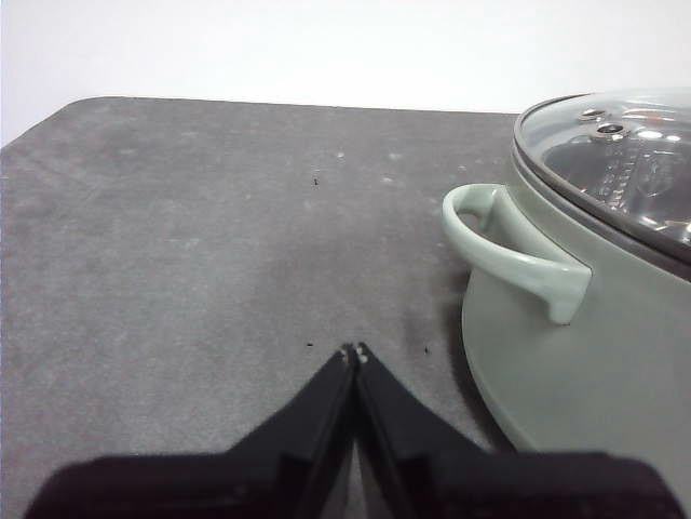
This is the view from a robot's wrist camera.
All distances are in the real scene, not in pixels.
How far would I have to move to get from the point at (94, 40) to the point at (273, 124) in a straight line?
Just about 0.280 metres.
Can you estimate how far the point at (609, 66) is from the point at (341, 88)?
roughly 0.402 metres
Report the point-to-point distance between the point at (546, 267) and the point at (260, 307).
That's roughly 0.212 metres.
